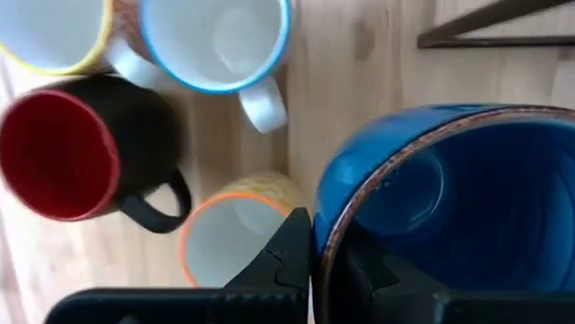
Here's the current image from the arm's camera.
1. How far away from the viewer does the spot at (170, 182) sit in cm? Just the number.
28.8
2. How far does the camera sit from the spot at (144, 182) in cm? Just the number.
23.2
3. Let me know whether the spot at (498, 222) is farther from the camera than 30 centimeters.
Nope
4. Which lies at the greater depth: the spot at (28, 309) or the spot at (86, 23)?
spot at (28, 309)
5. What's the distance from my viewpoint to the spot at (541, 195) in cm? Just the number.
11.2
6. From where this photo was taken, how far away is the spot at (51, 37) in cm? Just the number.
22.6
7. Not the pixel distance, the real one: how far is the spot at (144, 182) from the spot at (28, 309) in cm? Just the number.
28.4
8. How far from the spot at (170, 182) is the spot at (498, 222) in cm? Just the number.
24.7
